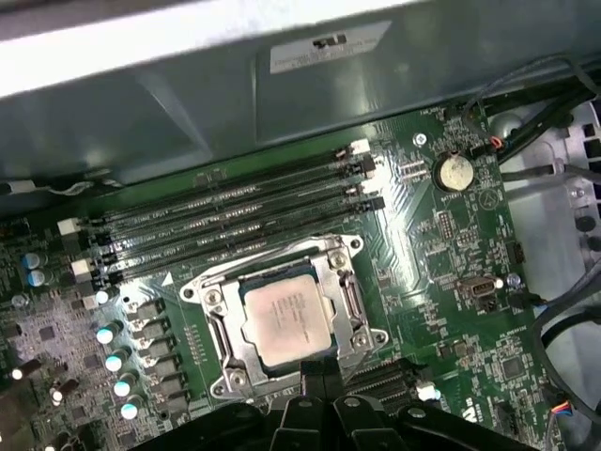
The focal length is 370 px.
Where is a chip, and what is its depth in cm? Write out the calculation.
Location: (286, 326)
Edges: (244, 333), (323, 309)
Size in pixels = √((323 − 244)² + (333 − 309)²) = 83 px
Physical size ≈ 4.4 cm
Distance from the camera = focal length × physical size / size in pixels = 370 × 4.4 / 83 = 19.6 cm
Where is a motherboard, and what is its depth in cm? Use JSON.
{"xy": [170, 298], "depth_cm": 19.8}
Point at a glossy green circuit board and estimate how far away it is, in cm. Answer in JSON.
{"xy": [435, 239], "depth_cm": 21.5}
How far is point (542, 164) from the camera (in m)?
0.239
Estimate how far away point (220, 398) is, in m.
0.201
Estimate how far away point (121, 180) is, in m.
0.191
